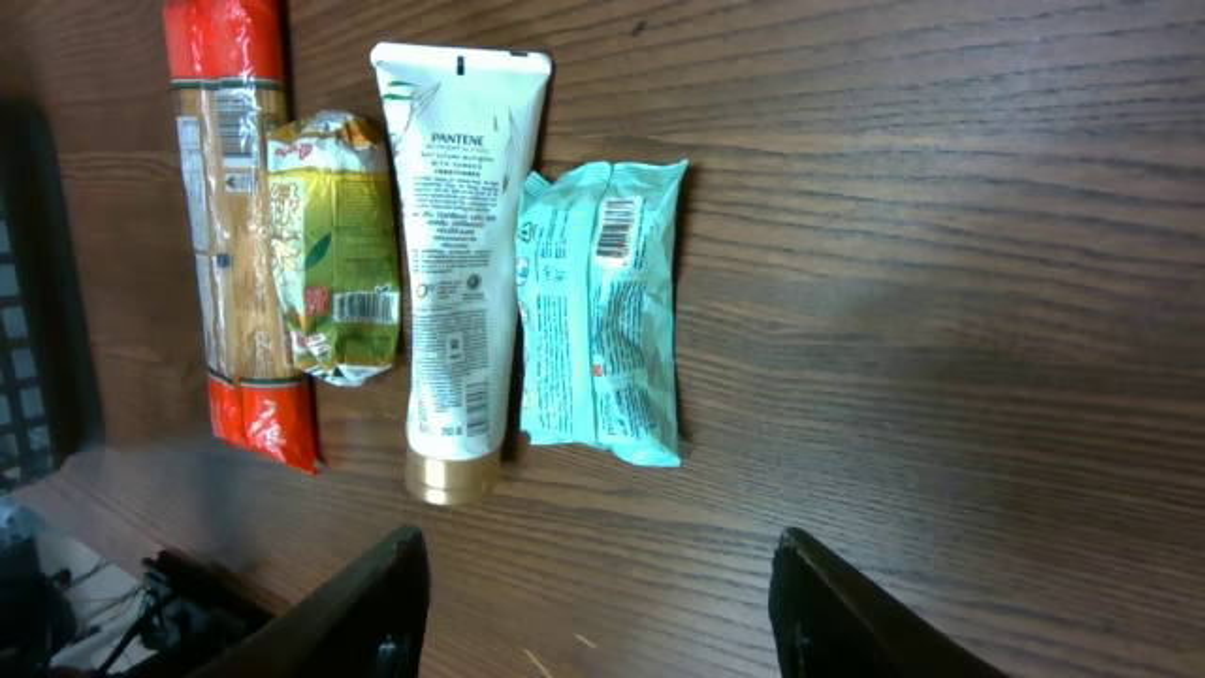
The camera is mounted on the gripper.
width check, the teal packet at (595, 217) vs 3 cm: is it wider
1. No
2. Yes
2. Yes
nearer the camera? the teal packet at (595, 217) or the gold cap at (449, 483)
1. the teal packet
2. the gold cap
1. the teal packet
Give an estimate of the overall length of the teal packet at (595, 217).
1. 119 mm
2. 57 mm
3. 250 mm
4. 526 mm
1. 119 mm
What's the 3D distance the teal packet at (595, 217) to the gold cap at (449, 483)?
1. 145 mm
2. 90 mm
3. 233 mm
1. 145 mm
